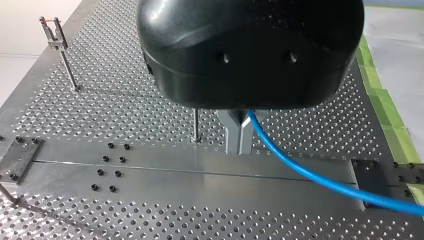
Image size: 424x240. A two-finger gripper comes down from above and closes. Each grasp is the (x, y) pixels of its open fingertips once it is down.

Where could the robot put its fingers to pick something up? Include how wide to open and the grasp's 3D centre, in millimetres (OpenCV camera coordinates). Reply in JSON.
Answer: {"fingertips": [[40, 39], [69, 33]], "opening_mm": 52, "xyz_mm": [-306, -174, 587]}

